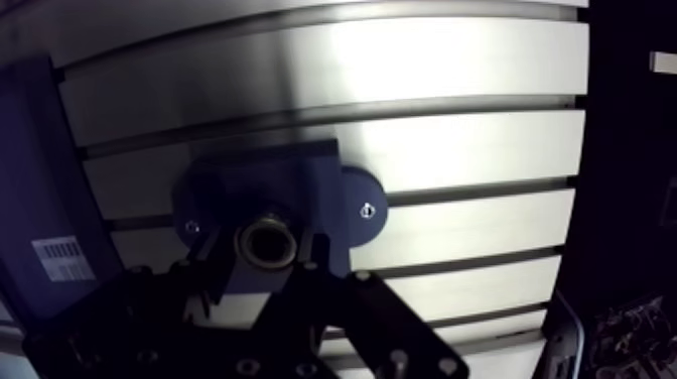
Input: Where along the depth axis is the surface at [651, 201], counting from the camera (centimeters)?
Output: Estimated at 128.1 centimeters.
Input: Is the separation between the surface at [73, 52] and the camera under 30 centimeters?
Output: yes
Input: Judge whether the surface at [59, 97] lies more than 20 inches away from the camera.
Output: no
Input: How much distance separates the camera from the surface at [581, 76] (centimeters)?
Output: Approximately 17.3 centimeters.
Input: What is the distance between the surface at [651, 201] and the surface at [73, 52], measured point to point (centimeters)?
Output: Around 190.6 centimeters.
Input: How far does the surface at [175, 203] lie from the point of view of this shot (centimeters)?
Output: Roughly 20.2 centimeters from the viewpoint.
